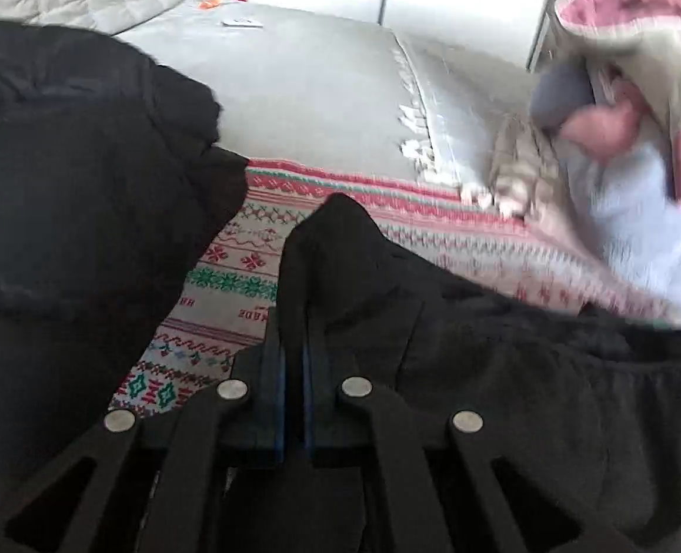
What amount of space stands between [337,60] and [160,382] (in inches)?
23.45

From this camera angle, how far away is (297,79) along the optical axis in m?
0.453

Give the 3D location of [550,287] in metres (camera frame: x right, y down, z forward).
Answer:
(0.184, 0.015, 0.279)

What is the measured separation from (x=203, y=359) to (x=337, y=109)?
0.347 m

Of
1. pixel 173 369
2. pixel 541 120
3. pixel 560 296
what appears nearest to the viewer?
pixel 173 369

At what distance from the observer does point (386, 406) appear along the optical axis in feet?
0.229

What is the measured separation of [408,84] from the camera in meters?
0.534

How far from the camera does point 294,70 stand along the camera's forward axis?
48.2 cm

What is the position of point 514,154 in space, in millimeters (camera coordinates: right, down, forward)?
(204, -132, 366)

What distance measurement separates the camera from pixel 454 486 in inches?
2.23

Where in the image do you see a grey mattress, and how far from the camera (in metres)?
(305, 81), 0.455 metres

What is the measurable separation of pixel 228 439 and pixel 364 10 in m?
1.696

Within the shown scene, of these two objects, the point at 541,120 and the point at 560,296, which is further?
the point at 541,120

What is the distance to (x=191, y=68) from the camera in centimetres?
42.5

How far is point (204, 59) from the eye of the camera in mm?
462

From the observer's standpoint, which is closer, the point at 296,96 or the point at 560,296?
the point at 560,296

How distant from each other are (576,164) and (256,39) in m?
0.602

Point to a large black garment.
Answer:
[10,210]

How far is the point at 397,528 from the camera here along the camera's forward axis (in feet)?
0.138
